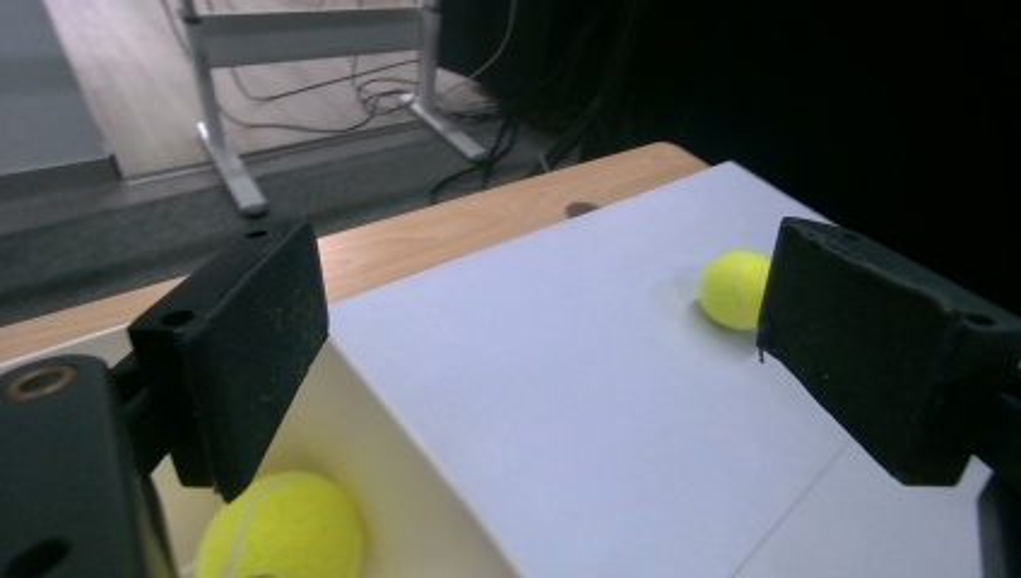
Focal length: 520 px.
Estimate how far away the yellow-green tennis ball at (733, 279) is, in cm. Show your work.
Real span ≈ 6.2 cm
Opposite edges: (723, 327), (740, 251)
Apparent span = sqrt((740 - 723)^2 + (327 - 251)^2) = 78 px
Depth = focal length * real span / apparent span = 520 * 6.2 / 78 = 41.3 cm
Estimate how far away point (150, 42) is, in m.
2.183
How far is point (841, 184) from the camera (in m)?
1.173
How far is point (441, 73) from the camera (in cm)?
227.5
